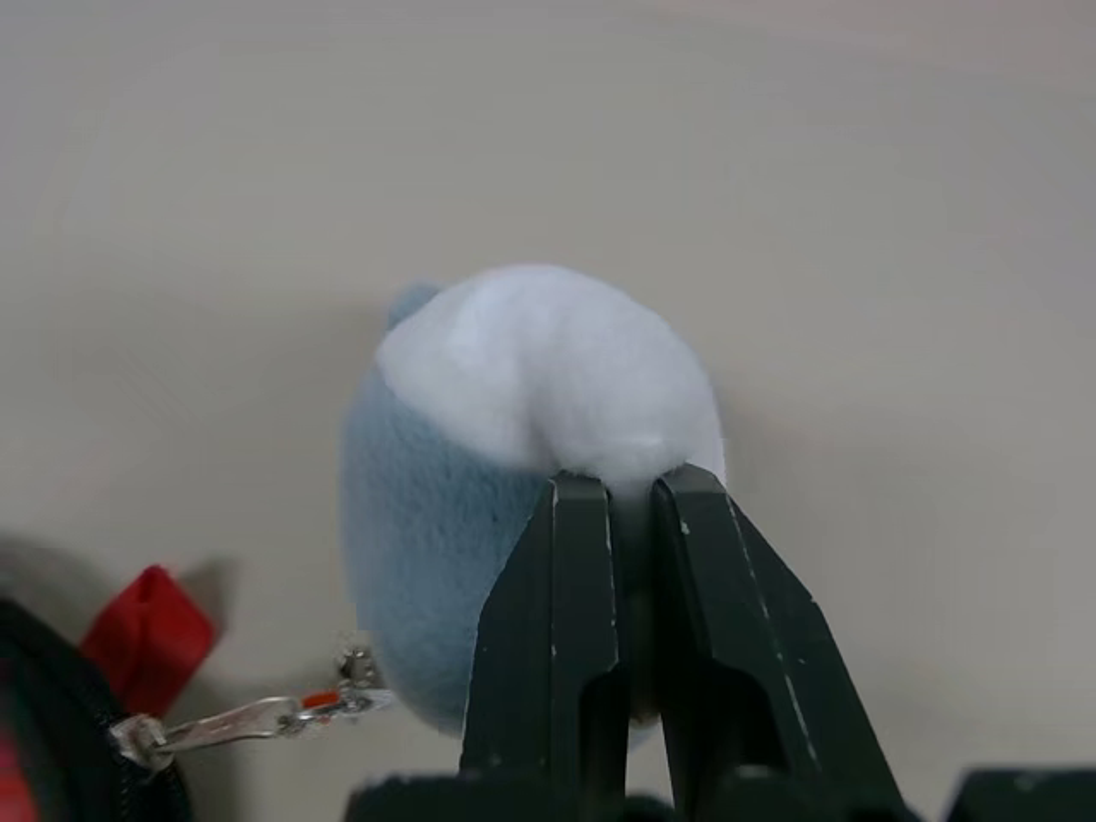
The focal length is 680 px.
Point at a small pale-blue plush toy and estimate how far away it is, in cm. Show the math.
Location: (516, 375)
Edge pixels: (351, 591), (647, 308)
Span in the image = sqrt((647 - 351)^2 + (591 - 308)^2) = 410 px
True span ≈ 6.4 cm
Distance from the camera = focal length * true span / span in the image = 680 * 6.4 / 410 = 10.6 cm
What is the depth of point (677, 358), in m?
0.098
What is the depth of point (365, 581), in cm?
10.5
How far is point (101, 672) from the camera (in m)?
0.141
